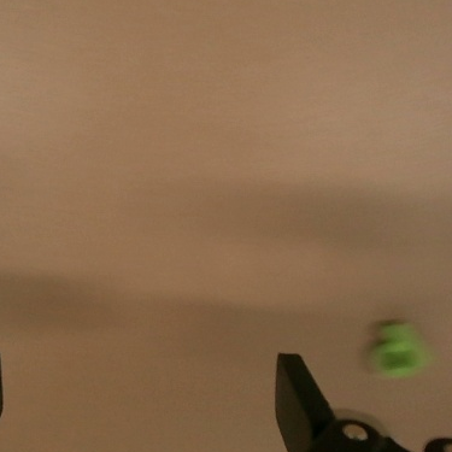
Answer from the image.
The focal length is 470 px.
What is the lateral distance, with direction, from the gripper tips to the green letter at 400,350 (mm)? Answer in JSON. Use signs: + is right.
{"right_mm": 149}
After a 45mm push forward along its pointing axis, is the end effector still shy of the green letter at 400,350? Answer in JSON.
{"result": true}
